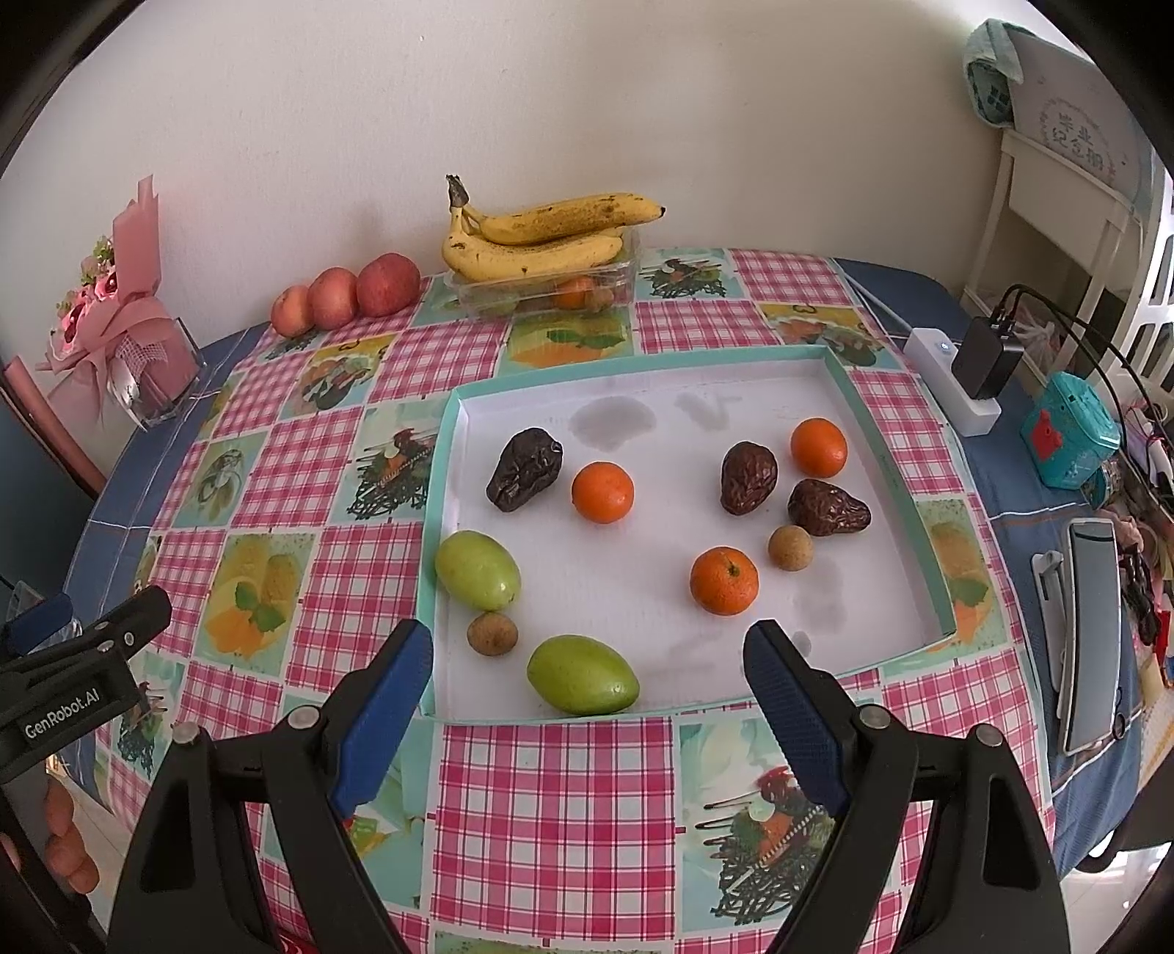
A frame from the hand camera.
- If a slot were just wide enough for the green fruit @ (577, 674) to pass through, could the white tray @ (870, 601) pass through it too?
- No.
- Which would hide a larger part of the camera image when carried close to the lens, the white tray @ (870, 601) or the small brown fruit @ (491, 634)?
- The white tray.
